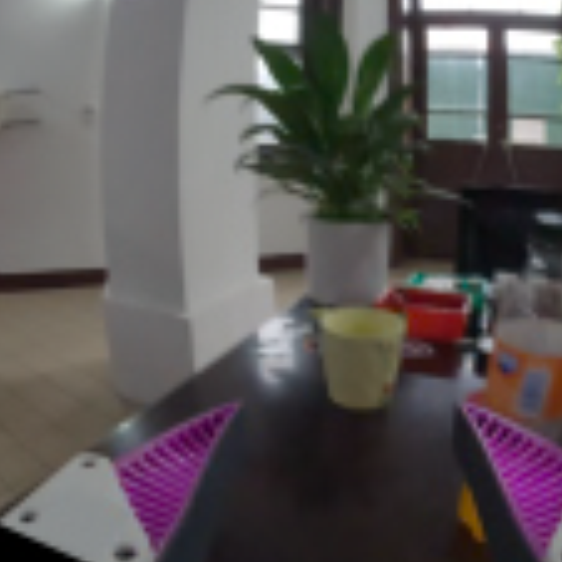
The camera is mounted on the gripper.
The dark worktop at pixel (335, 519) lies at roughly 31 centimeters from the camera.
A straight line from the dark worktop at pixel (335, 519) to the spot at (231, 509) would be 8 centimeters long.
The distance of the spot at (489, 7) from the spot at (310, 335) is about 385 centimeters.
The distance from the camera to the spot at (425, 261) is 389 centimeters.
